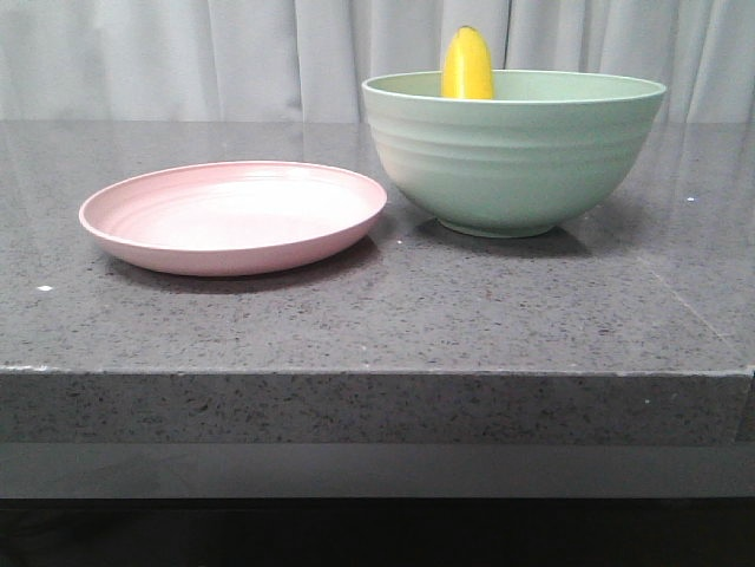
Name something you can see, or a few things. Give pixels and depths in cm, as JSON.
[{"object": "pale curtain", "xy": [61, 60], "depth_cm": 80.5}]
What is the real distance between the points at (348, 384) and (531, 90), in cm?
33.7
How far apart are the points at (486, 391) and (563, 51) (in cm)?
70.6
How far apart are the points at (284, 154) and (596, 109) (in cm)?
60.4
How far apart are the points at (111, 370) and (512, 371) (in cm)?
17.5
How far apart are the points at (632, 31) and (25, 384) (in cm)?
81.9
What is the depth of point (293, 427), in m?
0.26
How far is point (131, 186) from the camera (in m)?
0.43
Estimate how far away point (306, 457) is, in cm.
29.4
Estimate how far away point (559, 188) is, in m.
0.34
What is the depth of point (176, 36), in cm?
81.5
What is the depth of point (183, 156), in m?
0.88
